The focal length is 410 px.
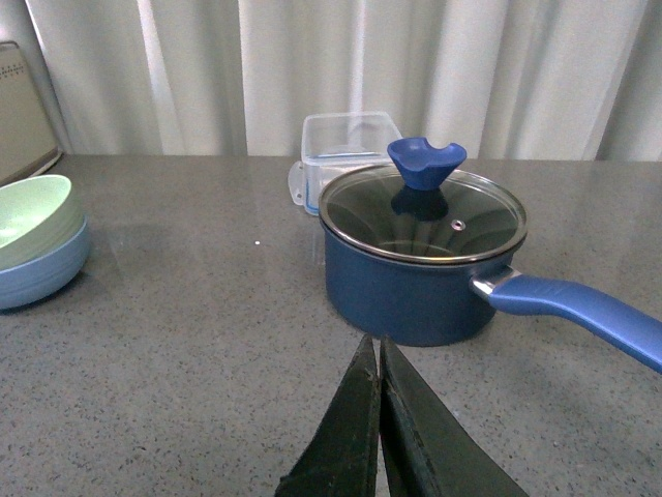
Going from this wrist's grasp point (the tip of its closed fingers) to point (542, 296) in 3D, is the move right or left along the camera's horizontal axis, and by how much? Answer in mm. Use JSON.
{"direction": "right", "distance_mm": 119}

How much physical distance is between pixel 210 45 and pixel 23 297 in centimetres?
45.9

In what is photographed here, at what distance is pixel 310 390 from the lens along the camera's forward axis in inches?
11.64

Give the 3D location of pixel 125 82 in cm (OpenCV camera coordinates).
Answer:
(-33.6, -27.9, 66.6)

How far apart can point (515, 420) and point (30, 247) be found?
392 mm

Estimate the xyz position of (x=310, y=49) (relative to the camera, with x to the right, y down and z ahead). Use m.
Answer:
(-0.032, -0.315, 0.632)

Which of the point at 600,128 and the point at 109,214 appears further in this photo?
the point at 600,128

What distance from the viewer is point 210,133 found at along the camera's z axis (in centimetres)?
69.7

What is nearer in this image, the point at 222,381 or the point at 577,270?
the point at 222,381

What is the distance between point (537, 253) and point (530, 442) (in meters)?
0.25

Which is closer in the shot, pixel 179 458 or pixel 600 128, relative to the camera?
pixel 179 458

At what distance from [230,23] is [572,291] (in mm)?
600

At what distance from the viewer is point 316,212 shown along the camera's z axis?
1.676 feet

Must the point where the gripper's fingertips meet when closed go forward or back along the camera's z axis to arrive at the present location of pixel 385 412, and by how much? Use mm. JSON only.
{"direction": "back", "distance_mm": 18}

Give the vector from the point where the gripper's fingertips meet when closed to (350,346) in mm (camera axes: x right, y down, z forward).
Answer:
(7, 53, 233)

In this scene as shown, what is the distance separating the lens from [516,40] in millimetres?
611

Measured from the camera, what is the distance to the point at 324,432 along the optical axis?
0.223ft

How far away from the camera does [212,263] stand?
1.421 feet

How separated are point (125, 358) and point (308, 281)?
0.17m

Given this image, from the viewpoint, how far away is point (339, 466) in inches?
2.41

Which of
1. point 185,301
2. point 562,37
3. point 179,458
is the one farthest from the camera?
point 562,37

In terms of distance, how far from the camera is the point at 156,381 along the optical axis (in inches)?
11.94

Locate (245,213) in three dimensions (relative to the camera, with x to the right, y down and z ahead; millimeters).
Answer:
(-110, -51, 530)

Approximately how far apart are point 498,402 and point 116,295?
13.47 inches

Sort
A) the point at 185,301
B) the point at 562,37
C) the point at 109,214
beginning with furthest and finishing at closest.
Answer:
the point at 562,37
the point at 109,214
the point at 185,301

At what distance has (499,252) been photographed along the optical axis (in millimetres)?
286

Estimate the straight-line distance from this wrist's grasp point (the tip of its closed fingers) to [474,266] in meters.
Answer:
0.20
